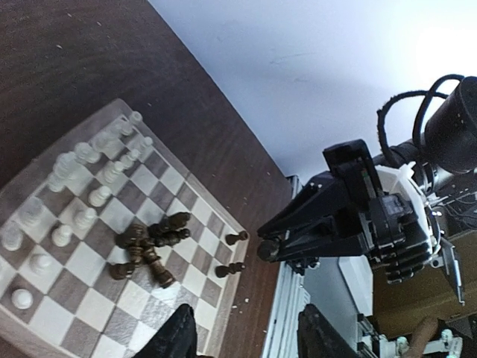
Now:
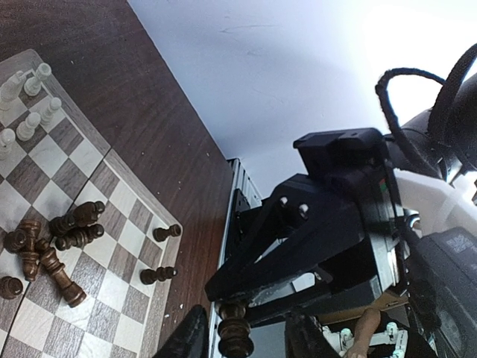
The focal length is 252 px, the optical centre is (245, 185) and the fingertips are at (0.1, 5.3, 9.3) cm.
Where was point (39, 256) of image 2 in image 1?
[142, 250]
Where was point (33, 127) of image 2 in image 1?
[133, 159]
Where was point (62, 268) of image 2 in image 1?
[159, 260]
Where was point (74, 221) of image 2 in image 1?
[169, 226]
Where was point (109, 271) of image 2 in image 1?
[192, 265]
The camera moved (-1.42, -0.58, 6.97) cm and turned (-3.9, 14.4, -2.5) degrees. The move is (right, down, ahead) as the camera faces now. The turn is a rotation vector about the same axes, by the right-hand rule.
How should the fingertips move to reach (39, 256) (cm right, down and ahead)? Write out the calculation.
Same point in image 1: (142, 250)
Lens distortion: too large to triangulate
Estimated depth ≈ 13.0 cm
Right of the camera ≈ -14.4 cm
Down from the camera ≈ 5.0 cm
Offset = (right, down, depth) − fingertips = (-14.4, 5.0, 13.0) − (0.1, 5.3, 9.3) = (-14.5, -0.3, 3.7) cm
Between the fingers? no
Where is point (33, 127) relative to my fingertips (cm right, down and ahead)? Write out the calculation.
Same point in image 1: (133, 159)
Lens distortion: too large to triangulate
Estimated depth ≈ 14.2 cm
Right of the camera ≈ -16.3 cm
Down from the camera ≈ -4.5 cm
Offset = (right, down, depth) − fingertips = (-16.3, -4.5, 14.2) − (0.1, 5.3, 9.3) = (-16.4, -9.8, 4.9) cm
Between the fingers? no
